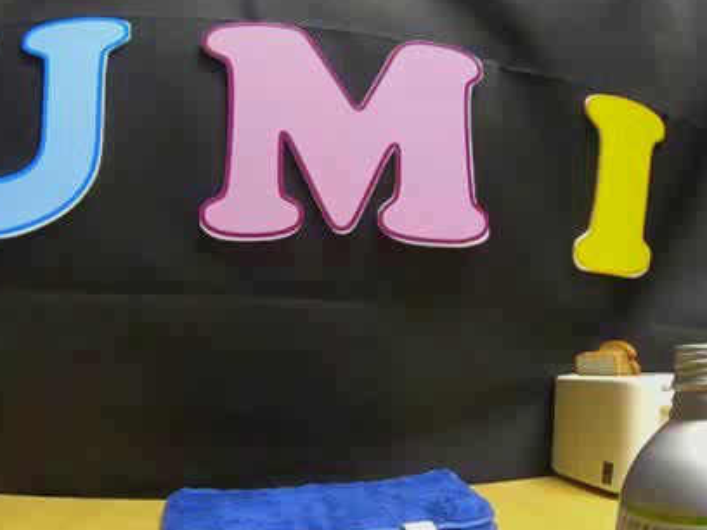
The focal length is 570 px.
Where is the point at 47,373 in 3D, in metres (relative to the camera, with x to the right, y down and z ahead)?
(-0.353, 0.133, 0.560)

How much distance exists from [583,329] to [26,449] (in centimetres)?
78.7

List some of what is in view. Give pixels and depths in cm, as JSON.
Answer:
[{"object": "toaster", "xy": [609, 426], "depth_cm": 64.0}, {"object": "folded blue towel", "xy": [326, 513], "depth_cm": 50.2}]

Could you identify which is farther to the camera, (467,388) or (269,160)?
(467,388)

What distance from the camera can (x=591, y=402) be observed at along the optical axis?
0.687 metres

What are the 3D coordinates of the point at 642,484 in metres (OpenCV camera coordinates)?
(0.103, 0.076, 0.158)

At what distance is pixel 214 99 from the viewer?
618 millimetres

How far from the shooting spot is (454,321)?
28.17 inches

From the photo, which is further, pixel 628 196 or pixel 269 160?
pixel 628 196

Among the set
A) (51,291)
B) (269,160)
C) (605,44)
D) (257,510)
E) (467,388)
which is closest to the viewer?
(257,510)

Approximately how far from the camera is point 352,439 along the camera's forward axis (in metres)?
0.671

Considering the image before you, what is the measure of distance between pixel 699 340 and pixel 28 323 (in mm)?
1012

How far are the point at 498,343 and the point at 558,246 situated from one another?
0.182m

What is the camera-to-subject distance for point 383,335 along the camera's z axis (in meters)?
0.686

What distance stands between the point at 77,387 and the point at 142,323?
11.9cm

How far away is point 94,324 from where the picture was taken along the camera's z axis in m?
0.578

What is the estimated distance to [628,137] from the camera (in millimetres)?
787

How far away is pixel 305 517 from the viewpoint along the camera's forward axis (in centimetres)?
49.2
